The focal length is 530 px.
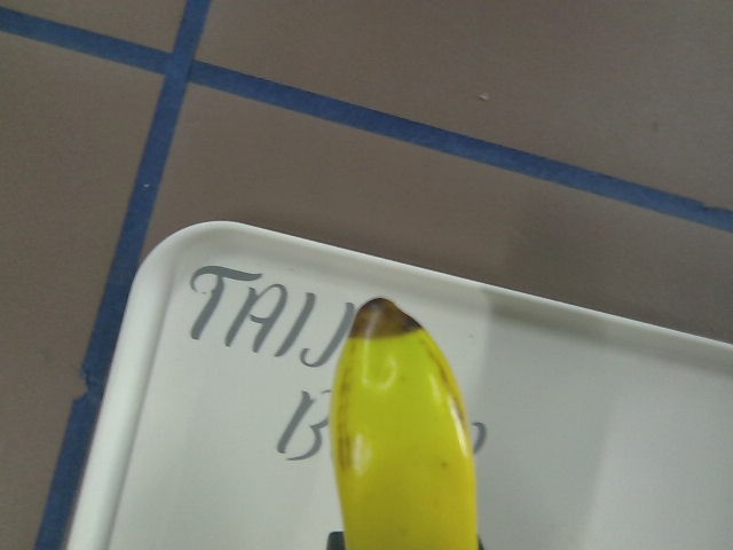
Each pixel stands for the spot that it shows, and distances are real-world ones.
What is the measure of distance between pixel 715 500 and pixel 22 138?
0.323 metres

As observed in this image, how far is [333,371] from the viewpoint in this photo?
0.214 meters

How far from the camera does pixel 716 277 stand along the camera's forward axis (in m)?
0.233

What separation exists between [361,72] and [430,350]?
14.6 centimetres

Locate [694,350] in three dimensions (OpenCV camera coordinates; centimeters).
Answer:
(13.8, 3.0, 22.4)

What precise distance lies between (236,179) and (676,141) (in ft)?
0.634

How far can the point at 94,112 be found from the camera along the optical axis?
217 mm

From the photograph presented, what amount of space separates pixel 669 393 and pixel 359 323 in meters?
0.160

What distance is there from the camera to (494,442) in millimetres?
217

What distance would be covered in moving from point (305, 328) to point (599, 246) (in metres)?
0.130

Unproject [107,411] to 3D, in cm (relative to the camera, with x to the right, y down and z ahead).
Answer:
(-9.8, 5.0, 20.1)

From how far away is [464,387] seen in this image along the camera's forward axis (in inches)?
8.60

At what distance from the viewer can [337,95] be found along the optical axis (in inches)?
8.89

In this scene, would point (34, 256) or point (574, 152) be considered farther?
point (574, 152)

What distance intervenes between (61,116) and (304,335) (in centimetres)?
13.3

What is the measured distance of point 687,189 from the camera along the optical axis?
0.235 metres

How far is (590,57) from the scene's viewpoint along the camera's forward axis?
23.6 cm

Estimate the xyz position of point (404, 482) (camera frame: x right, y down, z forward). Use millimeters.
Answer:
(8, 46, 119)

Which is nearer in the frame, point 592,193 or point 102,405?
point 102,405

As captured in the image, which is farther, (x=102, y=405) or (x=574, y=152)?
(x=574, y=152)

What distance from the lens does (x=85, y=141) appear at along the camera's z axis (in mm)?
216
